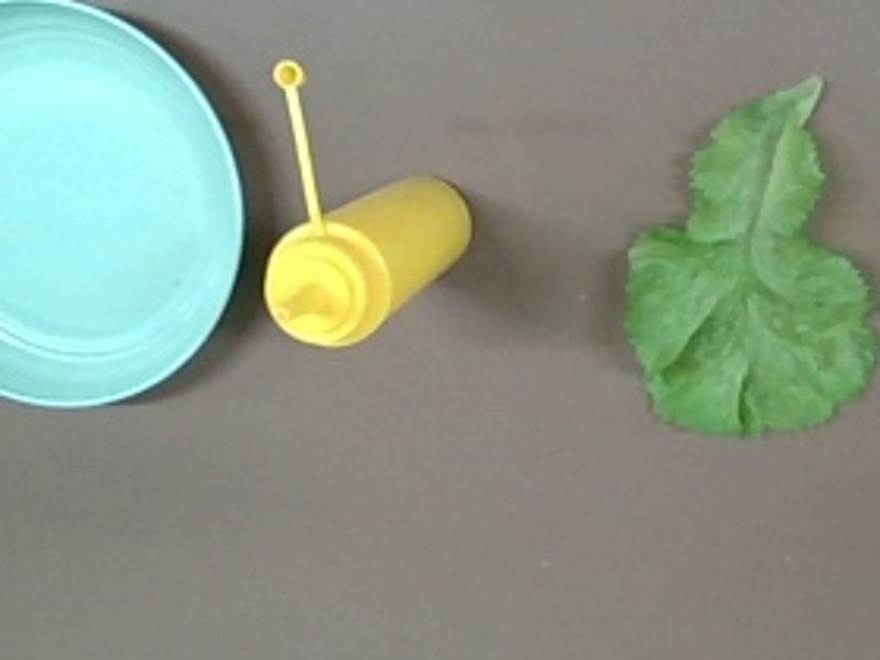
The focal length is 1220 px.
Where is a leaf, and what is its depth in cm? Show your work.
Pixel: (752, 287)
Endpoints: (707, 138), (778, 431)
Size in pixels = √((778 − 707)² + (431 − 138)²) = 301 px
Physical size ≈ 14.4 cm
Depth = focal length × physical size / size in pixels = 1220 × 14.4 / 301 = 58.4 cm
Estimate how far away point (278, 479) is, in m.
0.620
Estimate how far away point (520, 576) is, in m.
0.616
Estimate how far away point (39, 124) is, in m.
0.590
